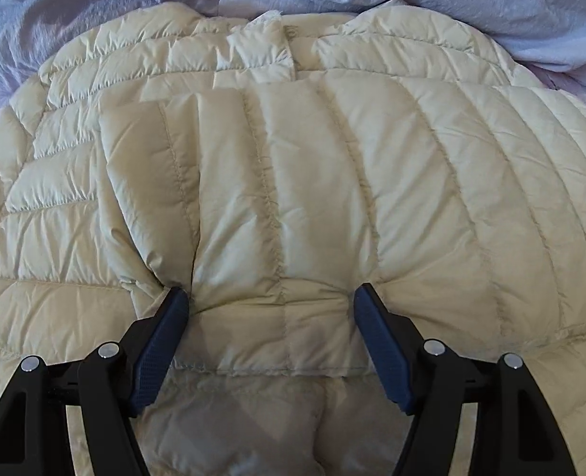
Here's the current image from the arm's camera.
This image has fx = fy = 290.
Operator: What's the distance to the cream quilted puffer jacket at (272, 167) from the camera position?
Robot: 130 millimetres
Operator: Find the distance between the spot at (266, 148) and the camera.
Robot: 133 millimetres
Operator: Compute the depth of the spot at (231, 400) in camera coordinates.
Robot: 97 millimetres
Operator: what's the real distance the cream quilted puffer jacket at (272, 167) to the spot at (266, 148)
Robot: 12 millimetres
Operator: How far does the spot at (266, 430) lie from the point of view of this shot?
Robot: 90 millimetres
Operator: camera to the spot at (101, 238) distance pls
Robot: 119 millimetres
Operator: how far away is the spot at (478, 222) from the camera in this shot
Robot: 131 millimetres
